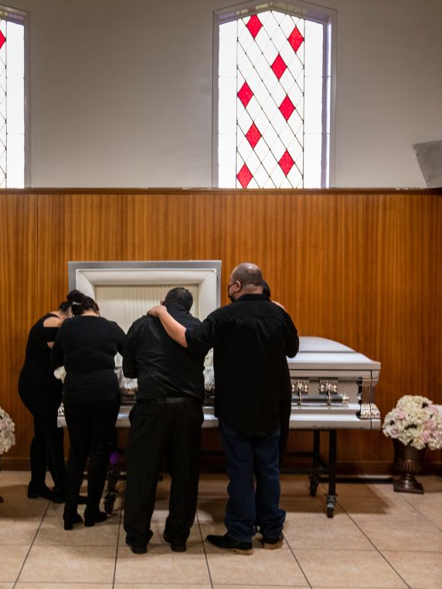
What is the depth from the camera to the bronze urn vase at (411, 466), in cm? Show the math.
Edges: (409, 445), (407, 493)
Actual size across the view ~ 33.7 cm
Size in pixels = sqrt((409 - 407)**2 + (493 - 445)**2) = 48 px
Focal length ~ 650 px
Depth = focal length * actual size / size in pixels = 650 * 33.7 / 48 = 456.4 cm
